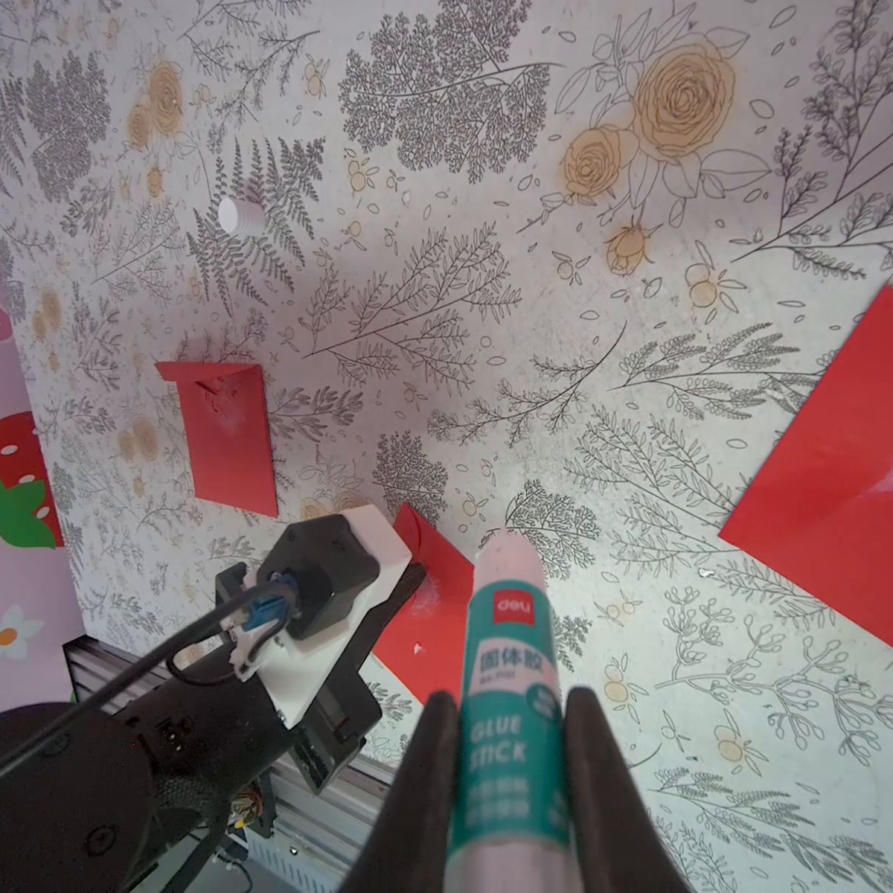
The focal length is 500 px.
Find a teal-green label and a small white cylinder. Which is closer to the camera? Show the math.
Teal-green label: pixel (513, 760), depth ≈ 7.5 cm
Small white cylinder: pixel (241, 215), depth ≈ 32.4 cm
Depths: 7.5 < 32.4
Closer: teal-green label
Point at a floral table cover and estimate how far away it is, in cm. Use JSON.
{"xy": [598, 209], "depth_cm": 23.0}
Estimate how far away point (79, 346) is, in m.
0.500
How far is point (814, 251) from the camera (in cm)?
19.3
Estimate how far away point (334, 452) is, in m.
0.347
